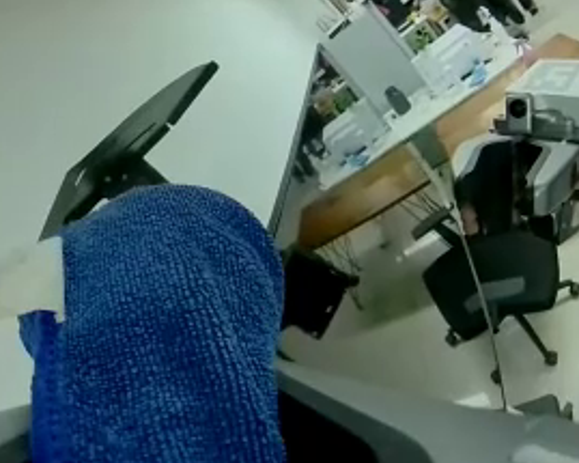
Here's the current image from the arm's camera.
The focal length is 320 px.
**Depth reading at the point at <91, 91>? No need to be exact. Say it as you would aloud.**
sixty-seven centimetres

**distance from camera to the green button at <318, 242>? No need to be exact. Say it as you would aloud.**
green button not visible

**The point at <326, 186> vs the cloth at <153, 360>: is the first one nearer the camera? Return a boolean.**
false

